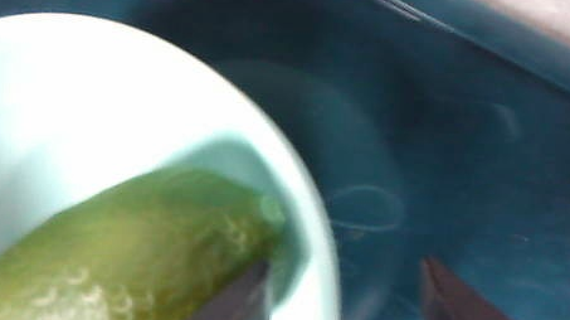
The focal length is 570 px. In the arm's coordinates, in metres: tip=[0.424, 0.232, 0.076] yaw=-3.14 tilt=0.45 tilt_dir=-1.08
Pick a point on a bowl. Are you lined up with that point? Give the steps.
Bowl: pixel (58, 106)
Going straight down, the gripper lands at: (347, 278)
Error right in the image ≈ -0.076 m
Error up in the image ≈ 0.037 m
Image right, in the arm's axes = (cos(yaw), sin(yaw)) = (cos(-3.14), sin(-3.14)) = (-1.000, -0.002)
Image up, in the arm's axes = (-sin(yaw), cos(yaw)) = (0.002, -1.000)
Move = error right × image right + error up × image up = -0.076 × (-1.000, -0.002) + 0.037 × (0.002, -1.000) = (0.076, -0.037) m
New position = tip + move = (0.424, 0.232) + (0.076, -0.037) = (0.500, 0.195) m
Length of the move = √(0.076² + (-0.037)²) = 0.085 m
Lined up (within 0.02 m)? 0.085 ≥ 0.02, so no
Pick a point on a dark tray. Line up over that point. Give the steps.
Dark tray: pixel (461, 137)
Going straight down, the gripper lands at: (347, 278)
Error right in the image ≈ 0.023 m
Error up in the image ≈ 0.032 m
Image right, in the arm's axes = (cos(yaw), sin(yaw)) = (cos(-3.14), sin(-3.14)) = (-1.000, -0.002)
Image up, in the arm's axes = (-sin(yaw), cos(yaw)) = (0.002, -1.000)
Move = error right × image right + error up × image up = 0.023 × (-1.000, -0.002) + 0.032 × (0.002, -1.000) = (-0.023, -0.032) m
New position = tip + move = (0.424, 0.232) + (-0.023, -0.032) = (0.401, 0.200) m
Length of the move = √((-0.023)² + (-0.032)²) = 0.039 m
Lined up before moving (within 0.02 m)? 0.039 ≥ 0.02, so no
